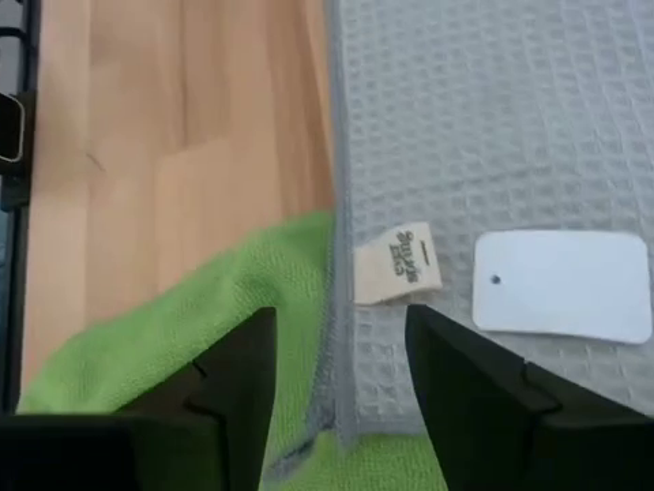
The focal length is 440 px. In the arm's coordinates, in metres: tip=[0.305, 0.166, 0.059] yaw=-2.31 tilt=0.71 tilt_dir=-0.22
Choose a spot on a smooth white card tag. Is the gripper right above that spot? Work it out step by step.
Smooth white card tag: at (563, 285)
Going straight down, the gripper lands at: (394, 334)
Gap right in the picture ≈ 0.060 m
Gap up in the picture ≈ 0.016 m
Picture right, in the arm's axes = (cos(yaw), sin(yaw)) = (cos(-2.31), sin(-2.31)) = (-0.674, -0.739)
Picture up, in the arm's axes = (-sin(yaw), cos(yaw)) = (0.739, -0.674)
Move = gap right × picture right + gap up × picture up = 0.060 × (-0.674, -0.739) + 0.016 × (0.739, -0.674) = (-0.029, -0.055) m
Goal = tip + move = (0.305, 0.166) + (-0.029, -0.055) = (0.276, 0.111) m
Distance to move = √((-0.029)² + (-0.055)²) = 0.062 m
Lined up (within 0.02 m)? 0.062 ≥ 0.02, so no
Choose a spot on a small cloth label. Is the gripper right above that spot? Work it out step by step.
Small cloth label: at (397, 262)
Going straight down, the gripper lands at: (394, 334)
Gap right in the picture ≈ 0.003 m
Gap up in the picture ≈ 0.028 m
Picture right, in the arm's axes = (cos(yaw), sin(yaw)) = (cos(-2.31), sin(-2.31)) = (-0.674, -0.739)
Picture up, in the arm's axes = (-sin(yaw), cos(yaw)) = (0.739, -0.674)
Move = gap right × picture right + gap up × picture up = 0.003 × (-0.674, -0.739) + 0.028 × (0.739, -0.674) = (0.019, -0.021) m
Goal = tip + move = (0.305, 0.166) + (0.019, -0.021) = (0.324, 0.145) m
Distance to move = √(0.019² + (-0.021)²) = 0.028 m
Lined up (within 0.02 m)? 0.028 ≥ 0.02, so no
